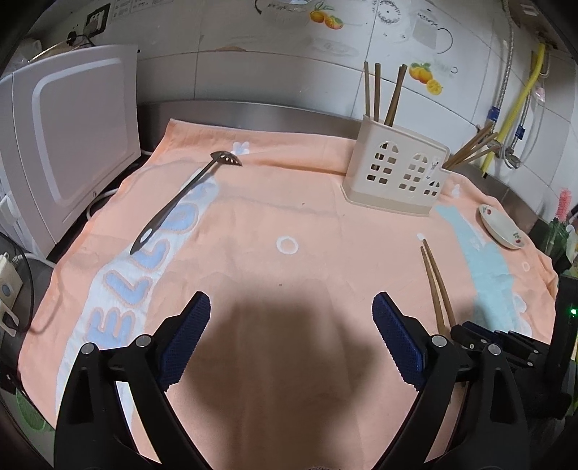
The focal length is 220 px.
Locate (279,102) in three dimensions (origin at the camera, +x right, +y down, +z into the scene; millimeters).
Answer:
(-23, -260, 388)

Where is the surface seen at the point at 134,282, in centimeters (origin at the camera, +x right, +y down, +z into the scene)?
(-15.9, 5.0, 18.2)

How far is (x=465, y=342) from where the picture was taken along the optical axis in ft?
0.502

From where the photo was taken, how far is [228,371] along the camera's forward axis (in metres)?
0.143

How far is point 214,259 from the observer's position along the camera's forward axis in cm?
22.4

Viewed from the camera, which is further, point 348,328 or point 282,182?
point 282,182

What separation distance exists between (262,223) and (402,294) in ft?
0.627

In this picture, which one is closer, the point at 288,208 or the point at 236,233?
the point at 236,233

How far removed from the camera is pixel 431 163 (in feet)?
1.002

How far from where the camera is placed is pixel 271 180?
363mm

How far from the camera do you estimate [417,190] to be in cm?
34.4

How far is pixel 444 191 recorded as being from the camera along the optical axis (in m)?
0.481

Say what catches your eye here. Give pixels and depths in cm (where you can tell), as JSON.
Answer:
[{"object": "holder", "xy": [395, 173], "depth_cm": 32.3}, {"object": "slotted ladle", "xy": [168, 208], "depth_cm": 25.7}, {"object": "white appliance", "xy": [68, 137]}]

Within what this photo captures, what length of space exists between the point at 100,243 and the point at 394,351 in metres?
0.314

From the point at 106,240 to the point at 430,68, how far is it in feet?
2.169

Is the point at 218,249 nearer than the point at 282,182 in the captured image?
Yes

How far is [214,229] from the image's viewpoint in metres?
0.252

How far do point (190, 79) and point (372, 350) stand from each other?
52.8 cm
